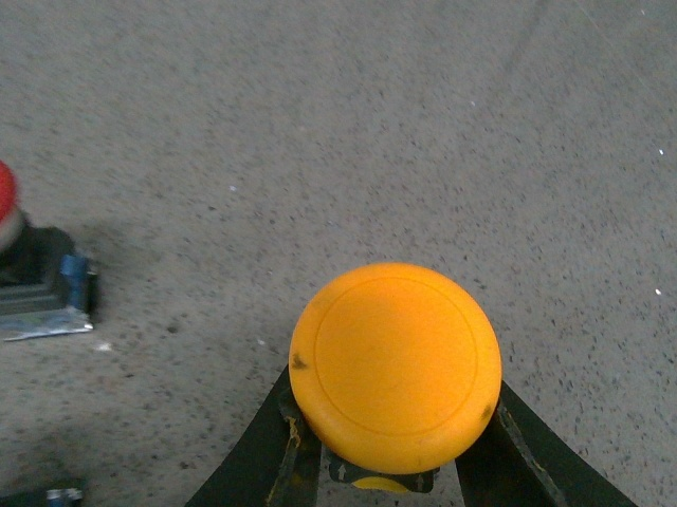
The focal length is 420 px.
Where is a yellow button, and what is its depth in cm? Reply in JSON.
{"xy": [394, 364], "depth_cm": 7.1}
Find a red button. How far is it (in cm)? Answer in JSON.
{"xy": [32, 286], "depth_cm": 13.9}
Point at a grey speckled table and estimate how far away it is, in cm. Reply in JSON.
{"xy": [423, 127], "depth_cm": 26.6}
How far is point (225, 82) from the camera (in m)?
0.262
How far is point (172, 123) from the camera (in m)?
0.237
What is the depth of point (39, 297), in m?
0.142
